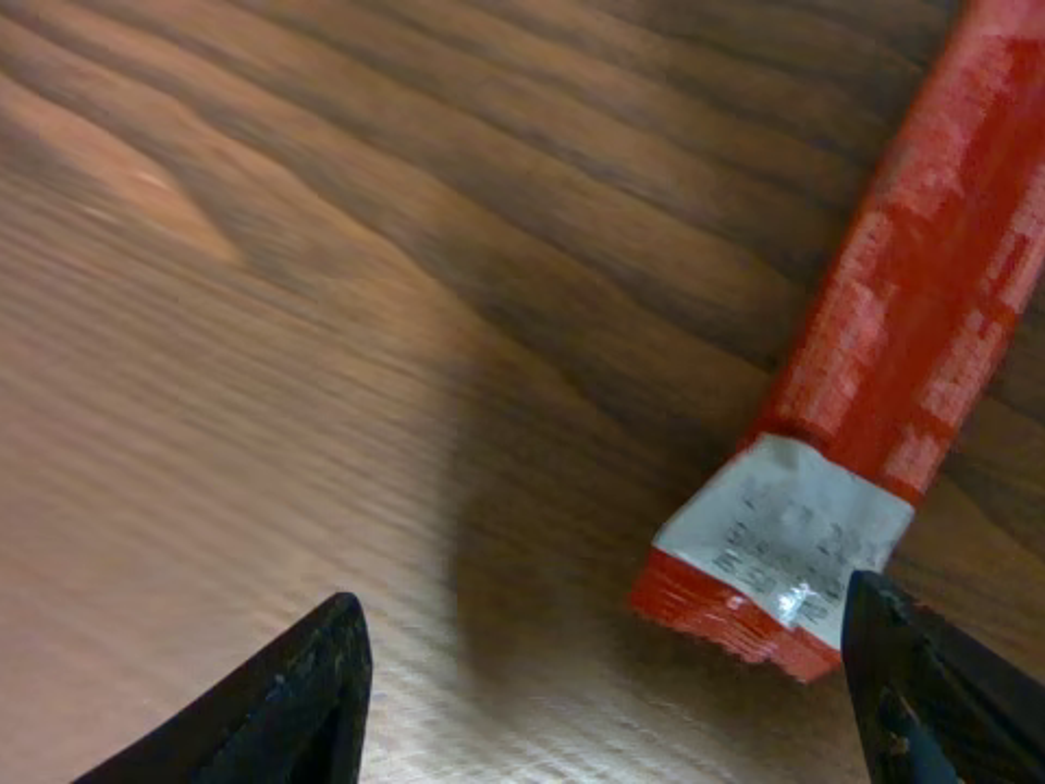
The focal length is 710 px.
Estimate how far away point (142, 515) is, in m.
0.13
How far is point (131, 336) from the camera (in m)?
0.13
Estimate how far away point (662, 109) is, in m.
0.13
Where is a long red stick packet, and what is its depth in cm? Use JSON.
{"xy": [797, 519], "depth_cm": 10.1}
